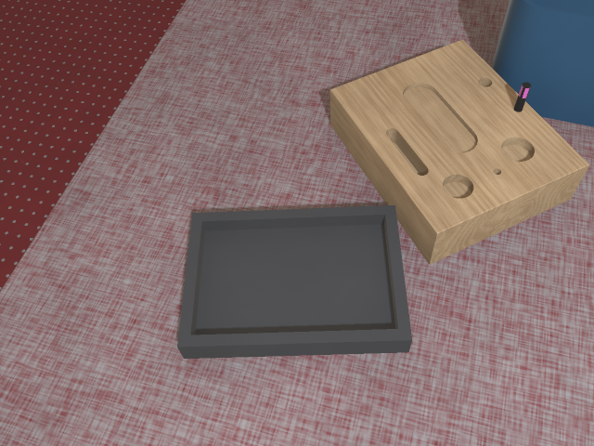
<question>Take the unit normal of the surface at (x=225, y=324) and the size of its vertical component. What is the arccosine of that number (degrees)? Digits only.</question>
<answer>0</answer>
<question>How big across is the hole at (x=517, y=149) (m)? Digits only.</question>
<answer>0.020</answer>
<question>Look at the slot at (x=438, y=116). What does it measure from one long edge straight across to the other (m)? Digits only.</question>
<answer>0.025</answer>
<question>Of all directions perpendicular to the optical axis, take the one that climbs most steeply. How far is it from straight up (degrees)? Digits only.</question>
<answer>56</answer>
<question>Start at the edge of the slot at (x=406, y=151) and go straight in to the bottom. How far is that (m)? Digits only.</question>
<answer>0.013</answer>
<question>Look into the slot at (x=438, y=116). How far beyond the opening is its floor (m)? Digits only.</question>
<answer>0.004</answer>
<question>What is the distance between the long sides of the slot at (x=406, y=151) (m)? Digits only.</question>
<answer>0.008</answer>
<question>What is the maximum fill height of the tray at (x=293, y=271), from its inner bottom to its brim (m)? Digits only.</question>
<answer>0.011</answer>
